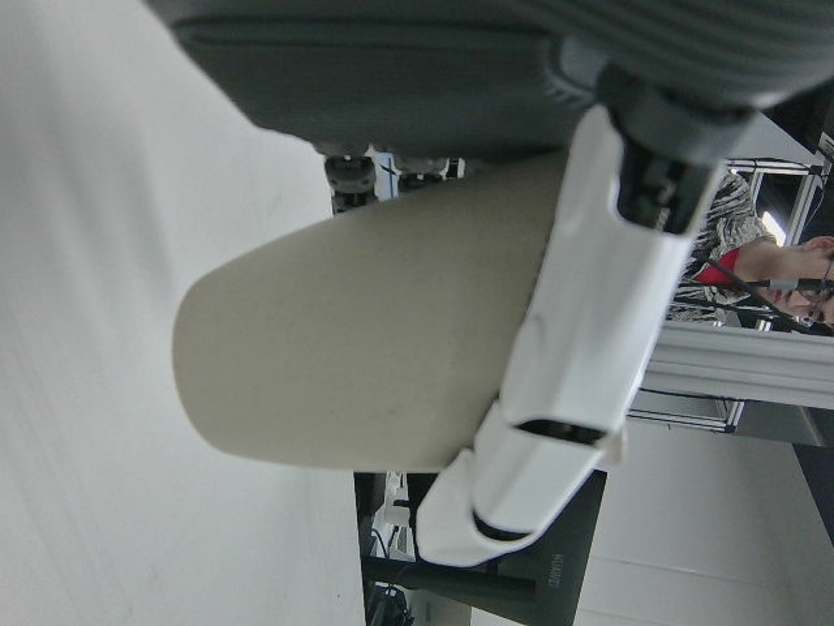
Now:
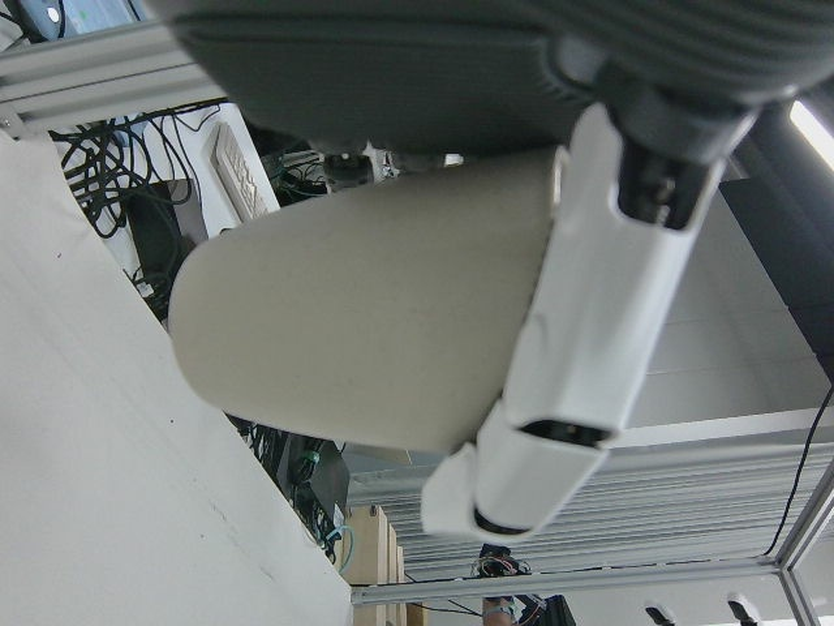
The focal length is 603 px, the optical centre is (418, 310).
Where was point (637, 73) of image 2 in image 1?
on the gripper
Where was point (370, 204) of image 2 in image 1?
moved
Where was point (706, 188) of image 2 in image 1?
on the gripper
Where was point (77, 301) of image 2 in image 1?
[327, 481]
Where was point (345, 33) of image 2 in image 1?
on the gripper
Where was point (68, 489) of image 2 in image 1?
out of view
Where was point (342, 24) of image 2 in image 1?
on the gripper
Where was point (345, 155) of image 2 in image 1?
on the gripper
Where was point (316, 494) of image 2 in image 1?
out of view
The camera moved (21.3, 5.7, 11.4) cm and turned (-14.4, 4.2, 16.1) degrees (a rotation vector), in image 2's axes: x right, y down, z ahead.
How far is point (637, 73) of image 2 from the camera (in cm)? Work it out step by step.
Same point in image 1: it moves with the camera, so can't triangulate
Depth by eye ≈ 7.0 cm
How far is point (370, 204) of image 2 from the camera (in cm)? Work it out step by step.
Same point in image 1: it moved, so can't triangulate
Depth by eye ≈ 12.7 cm
